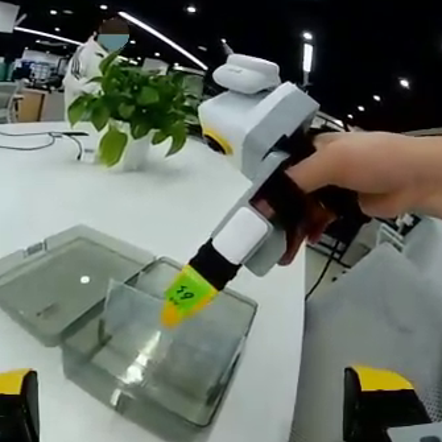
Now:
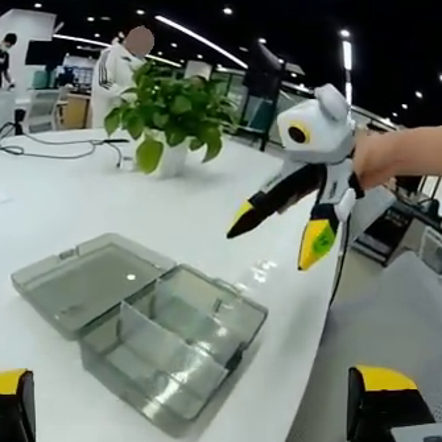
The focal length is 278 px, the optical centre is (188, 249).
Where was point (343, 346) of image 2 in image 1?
[325, 337]
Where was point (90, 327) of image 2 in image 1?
[71, 330]
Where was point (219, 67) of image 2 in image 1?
[176, 66]
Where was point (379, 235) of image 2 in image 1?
[334, 233]
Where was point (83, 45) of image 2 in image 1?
[43, 39]
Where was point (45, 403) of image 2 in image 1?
hidden
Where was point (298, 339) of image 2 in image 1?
[282, 332]
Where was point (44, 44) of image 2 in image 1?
[5, 35]
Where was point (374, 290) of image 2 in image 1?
[352, 281]
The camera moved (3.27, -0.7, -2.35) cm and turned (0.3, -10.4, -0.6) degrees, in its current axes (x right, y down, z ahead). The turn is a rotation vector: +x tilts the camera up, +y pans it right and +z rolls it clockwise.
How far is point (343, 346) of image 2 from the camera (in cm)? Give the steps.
In image 1: (325, 337)
Lens distortion: too large to triangulate
Depth ≈ 28.7 cm
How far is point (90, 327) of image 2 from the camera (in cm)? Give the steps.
In image 1: (71, 330)
Lens distortion: too large to triangulate
Depth ≈ 21.9 cm
